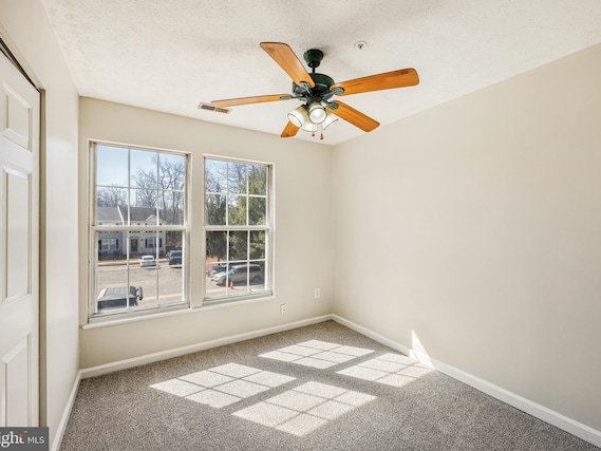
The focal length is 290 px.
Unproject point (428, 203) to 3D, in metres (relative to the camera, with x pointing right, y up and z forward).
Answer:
(1.29, 0.22, 2.88)

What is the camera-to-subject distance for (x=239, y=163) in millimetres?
3617

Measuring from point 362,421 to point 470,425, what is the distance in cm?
77

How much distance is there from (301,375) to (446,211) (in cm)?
206

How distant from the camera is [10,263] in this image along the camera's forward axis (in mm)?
1379

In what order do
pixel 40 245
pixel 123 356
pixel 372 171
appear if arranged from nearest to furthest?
1. pixel 40 245
2. pixel 123 356
3. pixel 372 171

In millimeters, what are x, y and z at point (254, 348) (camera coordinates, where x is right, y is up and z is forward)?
(-519, -1387, 3335)

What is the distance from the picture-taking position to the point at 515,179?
2.21 metres

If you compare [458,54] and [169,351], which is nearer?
[458,54]

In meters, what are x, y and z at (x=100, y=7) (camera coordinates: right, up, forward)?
(-1.08, 1.18, 1.64)

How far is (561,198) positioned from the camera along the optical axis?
6.45 ft

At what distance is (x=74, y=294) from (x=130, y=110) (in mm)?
1749

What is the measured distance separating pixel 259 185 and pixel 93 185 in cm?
170

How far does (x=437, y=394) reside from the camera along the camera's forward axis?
7.88ft

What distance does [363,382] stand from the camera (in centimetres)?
260

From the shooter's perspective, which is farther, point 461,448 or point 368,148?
point 368,148

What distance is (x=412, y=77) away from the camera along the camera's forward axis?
154cm

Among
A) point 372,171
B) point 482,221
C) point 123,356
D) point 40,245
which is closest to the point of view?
point 40,245

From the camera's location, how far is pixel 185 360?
10.1 ft

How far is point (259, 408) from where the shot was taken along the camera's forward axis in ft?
7.47

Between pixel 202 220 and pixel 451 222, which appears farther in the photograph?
pixel 202 220

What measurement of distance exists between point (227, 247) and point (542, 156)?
312 cm

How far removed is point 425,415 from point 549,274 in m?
1.39
